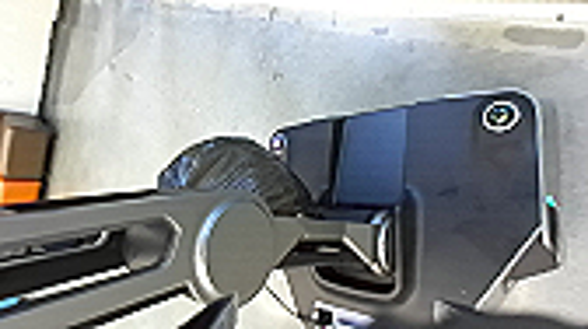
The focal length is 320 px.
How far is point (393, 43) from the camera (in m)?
0.939
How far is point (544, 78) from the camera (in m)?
0.702
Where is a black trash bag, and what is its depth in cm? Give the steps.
Position in the image: (229, 162)
Endpoints: (177, 157), (304, 185)
Apparent size = sqrt((304 - 177)^2 + (185 - 157)^2) = 130 px
Physical size: about 24.5 cm
Distance from the camera = focal length * physical size / apparent size = 320 * 24.5 / 130 = 60.3 cm
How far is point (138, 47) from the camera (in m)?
2.085
